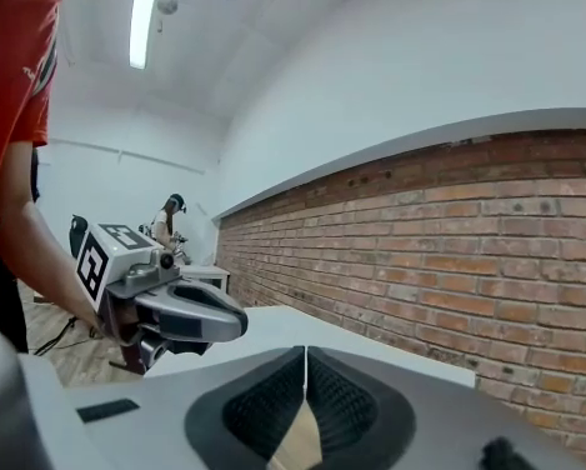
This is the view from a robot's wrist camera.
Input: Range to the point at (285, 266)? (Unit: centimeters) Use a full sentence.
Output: The depth of the point at (285, 266) is 128.2 centimeters.
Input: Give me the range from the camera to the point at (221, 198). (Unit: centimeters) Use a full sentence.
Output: The range from the camera to the point at (221, 198) is 249.8 centimeters.
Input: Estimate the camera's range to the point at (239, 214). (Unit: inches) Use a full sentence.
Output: The distance from the camera to the point at (239, 214) is 91.2 inches.
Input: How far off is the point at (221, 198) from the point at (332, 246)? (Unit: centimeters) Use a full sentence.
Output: The straight-line distance between the point at (332, 246) and the point at (221, 198) is 201.4 centimeters.
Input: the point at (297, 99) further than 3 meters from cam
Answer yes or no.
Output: No.
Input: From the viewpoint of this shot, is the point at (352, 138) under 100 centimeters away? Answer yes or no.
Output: Yes.
